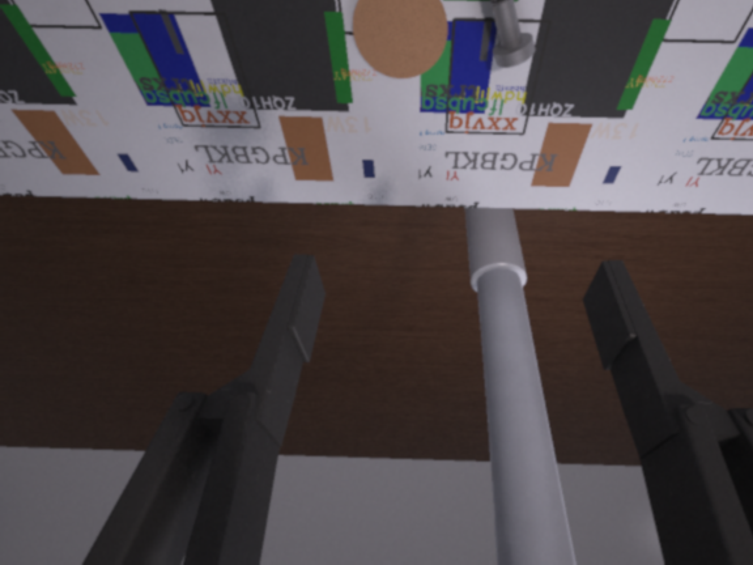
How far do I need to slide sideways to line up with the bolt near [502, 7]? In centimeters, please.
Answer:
About 5.0cm right, I think.
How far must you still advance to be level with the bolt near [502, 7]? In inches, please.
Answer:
Looks like 11.7in.
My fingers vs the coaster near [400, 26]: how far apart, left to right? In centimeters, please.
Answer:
My estimate is 4.1cm left.
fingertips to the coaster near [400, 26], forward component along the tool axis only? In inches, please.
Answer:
12.7in in the pointing direction.
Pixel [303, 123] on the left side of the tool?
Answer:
Yes.
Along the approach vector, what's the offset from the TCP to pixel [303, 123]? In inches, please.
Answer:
Around 12.8in forward.
